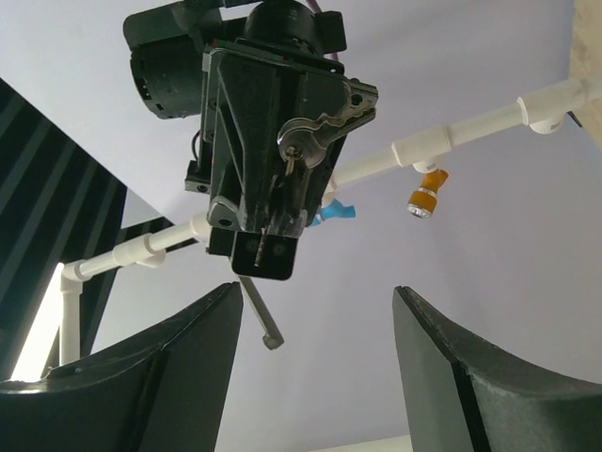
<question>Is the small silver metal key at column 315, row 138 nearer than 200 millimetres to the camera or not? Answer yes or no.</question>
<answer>Yes.</answer>
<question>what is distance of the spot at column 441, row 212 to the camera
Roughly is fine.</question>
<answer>Its depth is about 791 millimetres.</answer>
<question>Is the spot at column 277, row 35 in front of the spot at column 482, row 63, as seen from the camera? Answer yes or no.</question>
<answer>Yes.</answer>
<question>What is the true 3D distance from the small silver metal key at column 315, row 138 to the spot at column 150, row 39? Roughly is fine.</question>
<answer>Approximately 171 millimetres.</answer>
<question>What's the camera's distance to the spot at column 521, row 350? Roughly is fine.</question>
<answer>Its depth is about 599 millimetres.</answer>
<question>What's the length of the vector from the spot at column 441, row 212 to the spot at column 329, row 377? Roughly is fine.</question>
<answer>I get 384 millimetres.</answer>
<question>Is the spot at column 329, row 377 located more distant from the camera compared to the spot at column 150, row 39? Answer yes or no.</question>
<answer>Yes.</answer>
